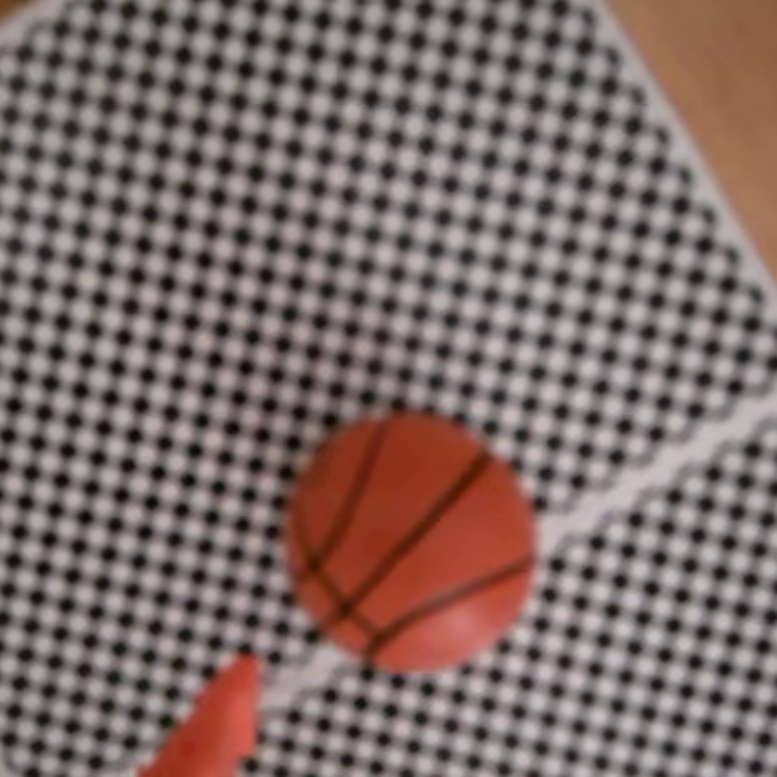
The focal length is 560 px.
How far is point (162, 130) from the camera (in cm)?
17.7
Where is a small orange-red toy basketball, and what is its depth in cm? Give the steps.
Pixel: (410, 525)
Edge pixels: (309, 464), (509, 624)
Size in the image = √((509 − 309)² + (624 − 464)²) = 256 px
Real size ≈ 5.8 cm
Distance from the camera = focal length × real size ÷ size in the image = 560 × 5.8 ÷ 256 = 12.7 cm
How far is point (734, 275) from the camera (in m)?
0.177
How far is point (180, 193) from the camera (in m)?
0.180
